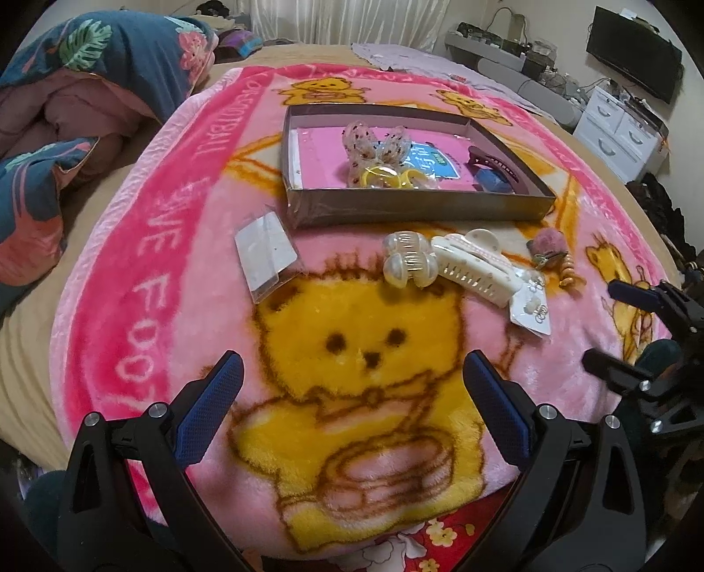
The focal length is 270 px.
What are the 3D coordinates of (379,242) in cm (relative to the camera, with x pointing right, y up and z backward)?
(2.3, 3.1, -21.9)

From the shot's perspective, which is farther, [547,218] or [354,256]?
[547,218]

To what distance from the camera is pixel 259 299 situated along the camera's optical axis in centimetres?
17.7

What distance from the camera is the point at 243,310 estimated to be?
0.17 metres

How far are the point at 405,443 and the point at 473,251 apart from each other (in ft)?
0.46

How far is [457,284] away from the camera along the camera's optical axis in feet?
0.64

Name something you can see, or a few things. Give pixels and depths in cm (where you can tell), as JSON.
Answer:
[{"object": "clear packet", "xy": [266, 255]}, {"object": "pink blanket", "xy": [176, 246], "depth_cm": 20.2}, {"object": "box", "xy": [413, 208], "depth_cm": 22.5}]

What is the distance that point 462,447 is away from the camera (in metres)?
0.14

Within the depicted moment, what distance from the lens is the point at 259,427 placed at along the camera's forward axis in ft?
0.43

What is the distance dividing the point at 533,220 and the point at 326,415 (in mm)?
310

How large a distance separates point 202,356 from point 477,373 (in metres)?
0.16

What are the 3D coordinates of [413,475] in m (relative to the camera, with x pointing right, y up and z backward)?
(0.039, -0.120, -0.132)

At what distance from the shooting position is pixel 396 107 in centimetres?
35.0

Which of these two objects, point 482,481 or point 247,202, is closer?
point 482,481

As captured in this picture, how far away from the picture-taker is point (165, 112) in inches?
12.25

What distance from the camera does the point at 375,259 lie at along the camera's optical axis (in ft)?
0.68

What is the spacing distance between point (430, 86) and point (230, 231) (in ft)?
2.32

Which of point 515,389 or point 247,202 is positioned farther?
point 247,202
